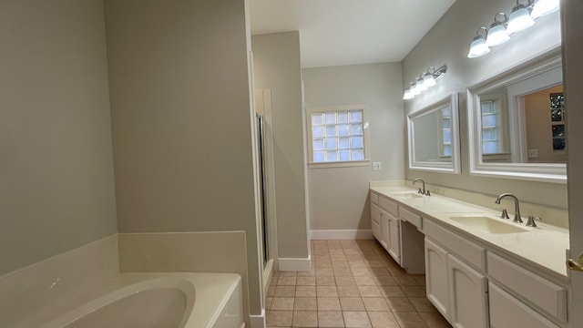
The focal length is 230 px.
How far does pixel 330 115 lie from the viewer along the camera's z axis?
12.1 feet

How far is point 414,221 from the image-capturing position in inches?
79.7

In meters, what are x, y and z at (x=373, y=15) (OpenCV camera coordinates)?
(0.84, -1.52, 2.40)

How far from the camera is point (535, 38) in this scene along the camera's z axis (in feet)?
4.72

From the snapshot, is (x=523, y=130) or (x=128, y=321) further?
(x=523, y=130)

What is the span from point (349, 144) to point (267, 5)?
2203 millimetres

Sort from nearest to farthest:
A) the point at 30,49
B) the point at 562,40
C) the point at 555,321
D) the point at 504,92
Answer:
the point at 562,40
the point at 555,321
the point at 30,49
the point at 504,92

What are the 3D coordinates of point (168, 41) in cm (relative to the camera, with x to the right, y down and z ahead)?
(-83, -83, 158)

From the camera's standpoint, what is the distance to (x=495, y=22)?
5.40ft

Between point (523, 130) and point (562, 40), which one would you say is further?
point (523, 130)

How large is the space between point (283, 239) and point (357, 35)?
2534 millimetres

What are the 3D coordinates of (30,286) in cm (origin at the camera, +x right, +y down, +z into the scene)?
(-121, 57, 108)

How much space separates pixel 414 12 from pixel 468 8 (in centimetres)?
48

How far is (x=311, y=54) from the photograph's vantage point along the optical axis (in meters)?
3.21

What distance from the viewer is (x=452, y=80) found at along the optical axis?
2.34 metres

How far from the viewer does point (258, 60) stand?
2631mm

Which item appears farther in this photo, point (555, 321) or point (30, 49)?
point (30, 49)

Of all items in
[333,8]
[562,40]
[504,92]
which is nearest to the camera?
[562,40]

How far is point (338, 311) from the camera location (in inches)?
75.4

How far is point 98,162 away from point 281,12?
6.63ft

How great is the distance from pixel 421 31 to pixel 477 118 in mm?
1373

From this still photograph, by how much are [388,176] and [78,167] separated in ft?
11.5

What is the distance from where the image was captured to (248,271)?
5.15 feet
